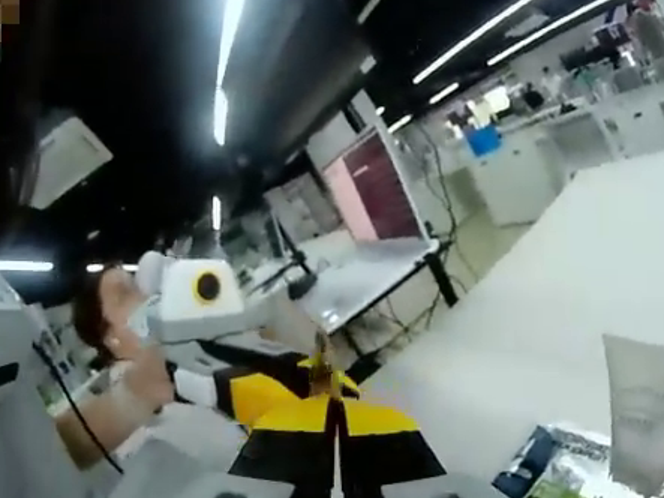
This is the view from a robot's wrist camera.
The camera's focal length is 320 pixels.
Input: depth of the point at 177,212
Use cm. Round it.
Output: 418 cm
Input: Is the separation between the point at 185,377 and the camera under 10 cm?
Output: no
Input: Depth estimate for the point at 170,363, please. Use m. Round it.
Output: 0.19 m
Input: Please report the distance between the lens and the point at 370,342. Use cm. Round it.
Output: 204 cm
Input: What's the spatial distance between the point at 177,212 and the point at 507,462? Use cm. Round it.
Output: 469 cm
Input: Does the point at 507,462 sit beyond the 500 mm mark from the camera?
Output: no
